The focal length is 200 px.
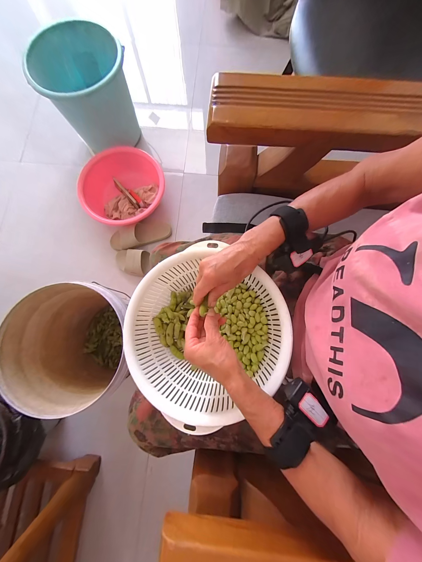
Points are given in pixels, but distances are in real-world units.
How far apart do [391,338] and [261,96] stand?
0.412m

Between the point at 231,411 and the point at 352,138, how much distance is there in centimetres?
49.4

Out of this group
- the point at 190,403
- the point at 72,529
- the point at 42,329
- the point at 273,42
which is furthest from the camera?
the point at 273,42

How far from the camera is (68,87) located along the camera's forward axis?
0.869 meters

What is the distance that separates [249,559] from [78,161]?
2.077 meters

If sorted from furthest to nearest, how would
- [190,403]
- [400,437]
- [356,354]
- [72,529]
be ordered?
[72,529] > [190,403] > [356,354] > [400,437]

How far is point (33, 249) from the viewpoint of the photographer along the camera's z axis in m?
0.871

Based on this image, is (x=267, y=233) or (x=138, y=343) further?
(x=138, y=343)

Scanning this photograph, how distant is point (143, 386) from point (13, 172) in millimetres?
1047

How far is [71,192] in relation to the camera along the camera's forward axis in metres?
0.909

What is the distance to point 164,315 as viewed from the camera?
0.389 meters

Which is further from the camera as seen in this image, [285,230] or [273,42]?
[273,42]

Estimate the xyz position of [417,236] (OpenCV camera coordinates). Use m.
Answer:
(0.168, -0.036, 0.167)

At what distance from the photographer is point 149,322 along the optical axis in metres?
0.396

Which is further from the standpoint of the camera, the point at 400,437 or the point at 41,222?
the point at 41,222

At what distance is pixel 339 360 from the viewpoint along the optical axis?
0.651ft

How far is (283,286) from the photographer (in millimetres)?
350

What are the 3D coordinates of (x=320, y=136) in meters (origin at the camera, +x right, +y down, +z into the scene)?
(0.189, -0.250, 0.353)

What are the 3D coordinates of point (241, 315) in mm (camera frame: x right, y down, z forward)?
(56, 62, 372)

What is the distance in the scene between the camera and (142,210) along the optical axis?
2.768ft

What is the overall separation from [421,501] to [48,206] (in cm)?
122.4

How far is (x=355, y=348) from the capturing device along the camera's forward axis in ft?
0.615

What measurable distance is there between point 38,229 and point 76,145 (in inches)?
39.19
